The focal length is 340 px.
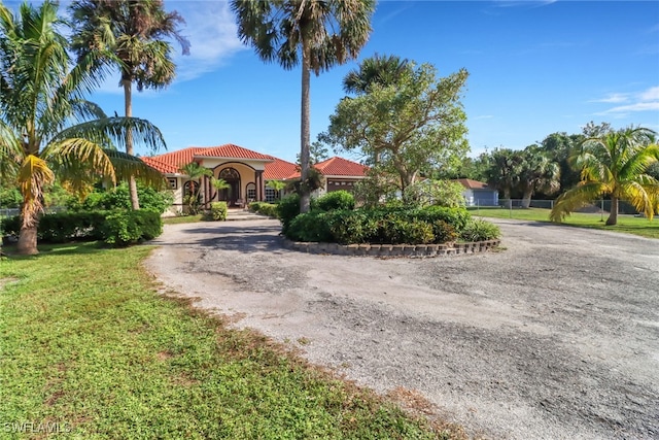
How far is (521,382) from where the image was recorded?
10.4ft

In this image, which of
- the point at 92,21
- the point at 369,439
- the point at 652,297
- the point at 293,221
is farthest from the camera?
the point at 92,21

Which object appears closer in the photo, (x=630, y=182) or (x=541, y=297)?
(x=541, y=297)

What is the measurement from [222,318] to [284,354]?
148 cm

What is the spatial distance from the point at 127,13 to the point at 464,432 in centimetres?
1903

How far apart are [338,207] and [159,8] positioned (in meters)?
12.4

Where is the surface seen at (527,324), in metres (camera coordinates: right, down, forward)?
(2.68, 1.41, 4.65)

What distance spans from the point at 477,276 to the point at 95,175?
37.8 ft

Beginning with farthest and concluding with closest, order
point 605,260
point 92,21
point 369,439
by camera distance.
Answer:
point 92,21
point 605,260
point 369,439

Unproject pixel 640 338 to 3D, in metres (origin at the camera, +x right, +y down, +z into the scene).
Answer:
(3.78, 1.44, 4.17)

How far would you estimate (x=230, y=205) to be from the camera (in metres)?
30.1

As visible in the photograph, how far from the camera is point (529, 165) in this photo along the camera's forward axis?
38.4m

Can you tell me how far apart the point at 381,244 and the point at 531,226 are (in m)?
12.4

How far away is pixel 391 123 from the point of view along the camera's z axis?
37.7 feet

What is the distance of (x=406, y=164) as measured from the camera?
12.0 meters

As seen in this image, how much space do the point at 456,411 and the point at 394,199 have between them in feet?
32.3

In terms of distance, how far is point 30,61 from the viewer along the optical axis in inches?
361

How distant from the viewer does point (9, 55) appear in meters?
9.16

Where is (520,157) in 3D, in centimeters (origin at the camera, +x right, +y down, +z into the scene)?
(2198, -723, 3953)

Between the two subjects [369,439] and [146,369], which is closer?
[369,439]

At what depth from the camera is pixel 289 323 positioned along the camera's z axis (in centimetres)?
466

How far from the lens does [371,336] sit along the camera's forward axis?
4.23 meters

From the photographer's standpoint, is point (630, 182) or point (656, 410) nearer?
point (656, 410)
